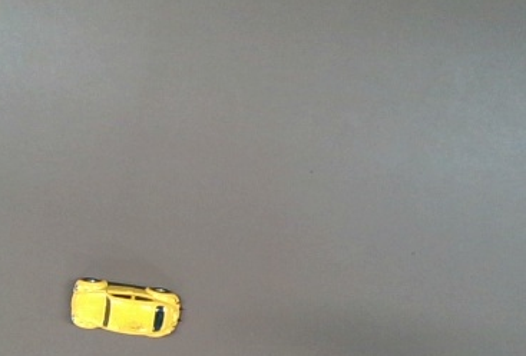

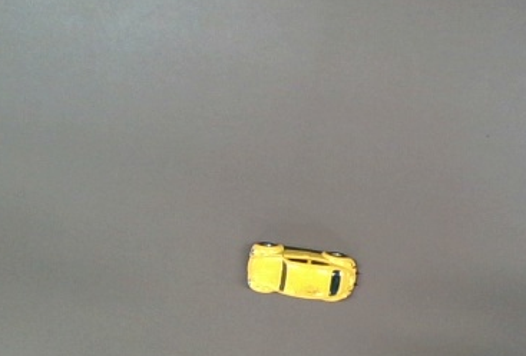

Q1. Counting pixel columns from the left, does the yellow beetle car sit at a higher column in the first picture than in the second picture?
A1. no

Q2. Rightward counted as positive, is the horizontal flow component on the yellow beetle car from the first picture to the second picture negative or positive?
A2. positive

